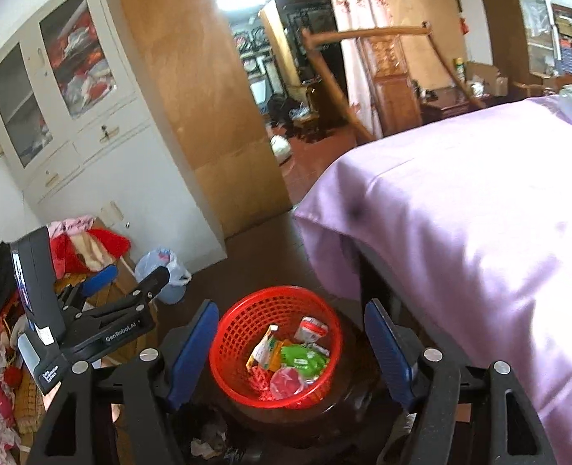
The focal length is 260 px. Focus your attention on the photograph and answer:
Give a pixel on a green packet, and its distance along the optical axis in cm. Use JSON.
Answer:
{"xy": [301, 356], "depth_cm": 38.5}

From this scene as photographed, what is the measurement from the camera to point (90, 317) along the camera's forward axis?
148 millimetres

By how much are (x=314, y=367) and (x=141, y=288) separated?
292 mm

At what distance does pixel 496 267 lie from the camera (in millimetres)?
131

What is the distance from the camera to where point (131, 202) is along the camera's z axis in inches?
43.42

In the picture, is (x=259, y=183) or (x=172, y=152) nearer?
(x=172, y=152)

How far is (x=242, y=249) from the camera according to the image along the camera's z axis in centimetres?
150.7

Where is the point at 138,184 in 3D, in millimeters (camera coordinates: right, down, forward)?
(-708, -233, 1075)

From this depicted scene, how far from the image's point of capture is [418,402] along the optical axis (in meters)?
0.059

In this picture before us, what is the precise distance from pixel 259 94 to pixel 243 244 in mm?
3130

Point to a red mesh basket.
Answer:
[249,316]

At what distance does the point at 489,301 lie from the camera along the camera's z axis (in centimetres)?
12.7

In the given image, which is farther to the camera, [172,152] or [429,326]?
[172,152]

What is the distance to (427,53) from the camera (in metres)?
1.489

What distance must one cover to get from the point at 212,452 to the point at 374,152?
2.923 feet

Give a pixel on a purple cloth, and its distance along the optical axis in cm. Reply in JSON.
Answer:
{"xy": [479, 224], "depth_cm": 16.1}

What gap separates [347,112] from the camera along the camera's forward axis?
2.030 feet

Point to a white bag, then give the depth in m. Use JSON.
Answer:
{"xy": [177, 272], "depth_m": 1.189}

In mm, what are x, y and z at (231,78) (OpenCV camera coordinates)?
(-326, -903, 1294)

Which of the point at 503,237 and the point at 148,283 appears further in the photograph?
the point at 148,283

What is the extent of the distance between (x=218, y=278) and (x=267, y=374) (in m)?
1.022
